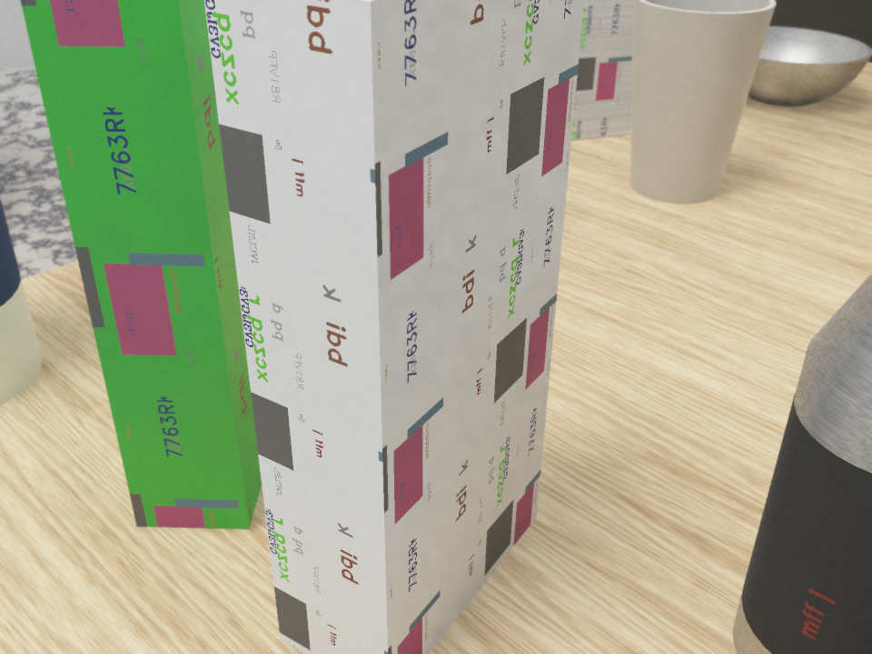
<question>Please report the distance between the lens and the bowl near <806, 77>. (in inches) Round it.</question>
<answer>26 in</answer>
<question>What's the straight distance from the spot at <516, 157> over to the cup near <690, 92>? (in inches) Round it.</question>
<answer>13 in</answer>
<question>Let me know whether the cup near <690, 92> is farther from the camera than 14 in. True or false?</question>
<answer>true</answer>
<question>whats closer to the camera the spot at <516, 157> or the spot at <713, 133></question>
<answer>the spot at <516, 157></answer>
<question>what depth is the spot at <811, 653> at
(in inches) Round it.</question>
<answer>9 in</answer>
